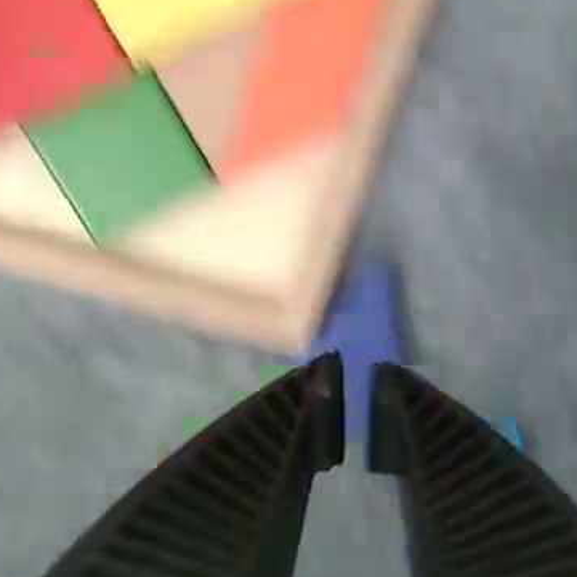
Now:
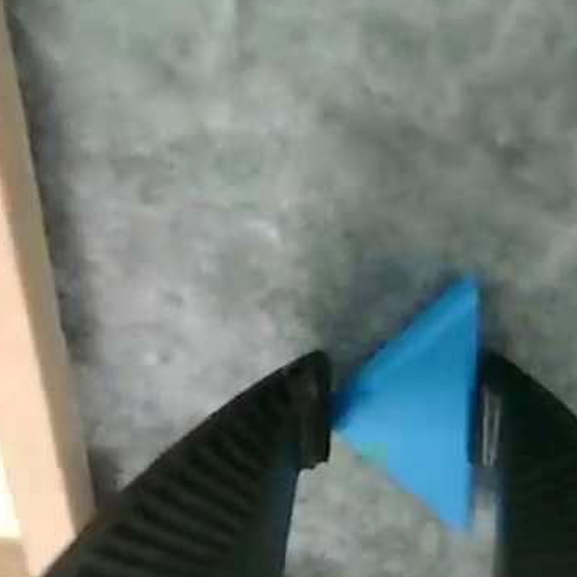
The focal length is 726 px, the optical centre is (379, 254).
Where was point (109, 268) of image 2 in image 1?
[414, 112]
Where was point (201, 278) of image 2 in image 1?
[464, 131]
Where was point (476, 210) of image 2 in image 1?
out of view
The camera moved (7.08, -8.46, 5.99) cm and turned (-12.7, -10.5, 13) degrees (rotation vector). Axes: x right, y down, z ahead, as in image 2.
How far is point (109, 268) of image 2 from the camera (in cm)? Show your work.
Same point in image 1: (414, 112)
Lens distortion: small
With the camera's turn undone = (414, 112) rotated by (12.7, 10.5, -13) degrees = (501, -91)
Parallax in x = 501 - 109 = 392 px
Pixels from centre = 501 - 379 = 122 px
Depth = (focal length · move right - pixels from centre · move ahead) / parallax = (726 · 7.08 - 122 · 5.99) / 392 = (5140.08 - 730.78) / 392 = 4409.3 / 392 = 11.2 cm
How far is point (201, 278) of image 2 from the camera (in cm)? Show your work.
Same point in image 1: (464, 131)
Lens distortion: small
With the camera's turn undone = (464, 131) rotated by (12.7, 10.5, -13) degrees = (560, -86)
Parallax in y = -86 - 278 = -364 px
Pixels from centre = -86 - 254 = -340 px
Depth = (focal length · move down - pixels from centre · move ahead) / parallax = (726 · (-8.46) - (-340) · 5.99) / (-364) = (-6141.96 - (-2036.6)) / (-364) = -4105.36 / (-364) = 11.3 cm
